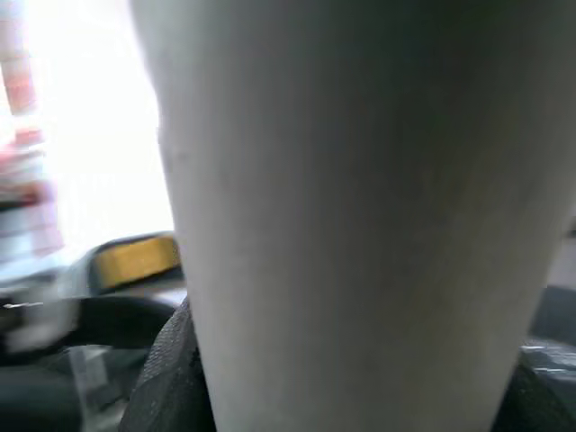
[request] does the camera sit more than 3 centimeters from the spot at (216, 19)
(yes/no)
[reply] Yes
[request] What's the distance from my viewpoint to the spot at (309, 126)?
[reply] 4.3 centimeters
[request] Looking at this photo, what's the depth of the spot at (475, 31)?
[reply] 3.9 centimeters
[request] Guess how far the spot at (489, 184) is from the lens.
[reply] 4.5 centimeters
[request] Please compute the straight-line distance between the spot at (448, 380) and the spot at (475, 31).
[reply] 5.1 centimeters
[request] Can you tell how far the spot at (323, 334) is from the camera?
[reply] 5.4 centimeters
